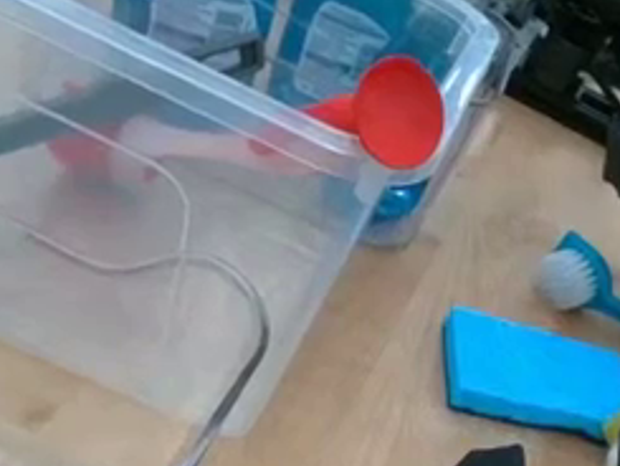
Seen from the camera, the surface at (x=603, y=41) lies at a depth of 711 millimetres.
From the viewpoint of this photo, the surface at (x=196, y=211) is 279 millimetres away.
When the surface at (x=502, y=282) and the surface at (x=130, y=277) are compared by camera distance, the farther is the surface at (x=502, y=282).
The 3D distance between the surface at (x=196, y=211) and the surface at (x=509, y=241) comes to 298 millimetres.
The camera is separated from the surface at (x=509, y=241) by 526 millimetres.
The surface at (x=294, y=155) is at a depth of 245 millimetres.
